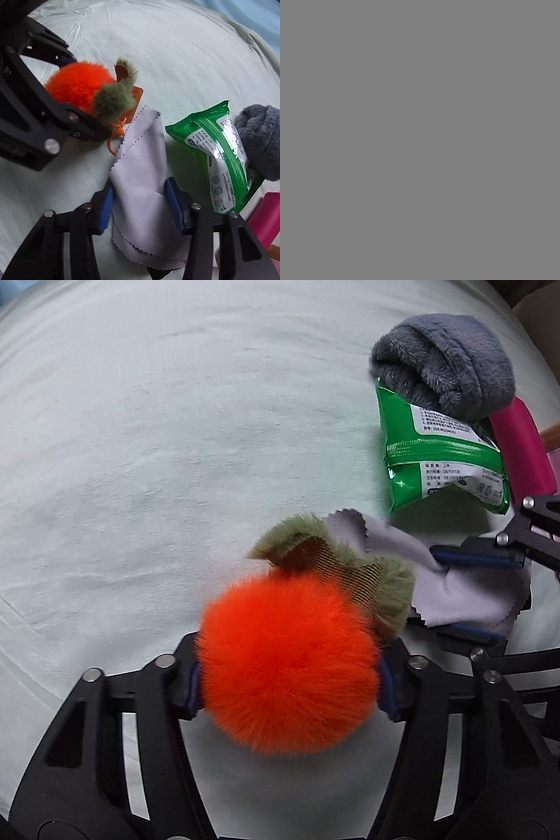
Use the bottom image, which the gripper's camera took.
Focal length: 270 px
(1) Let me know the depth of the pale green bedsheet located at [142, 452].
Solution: 0.133 metres
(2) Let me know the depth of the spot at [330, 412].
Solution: 0.158 metres
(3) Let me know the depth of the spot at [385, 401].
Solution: 0.126 metres
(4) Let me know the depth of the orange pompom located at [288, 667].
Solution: 0.076 metres
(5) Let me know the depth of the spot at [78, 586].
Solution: 0.119 metres
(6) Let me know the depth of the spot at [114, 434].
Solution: 0.130 metres
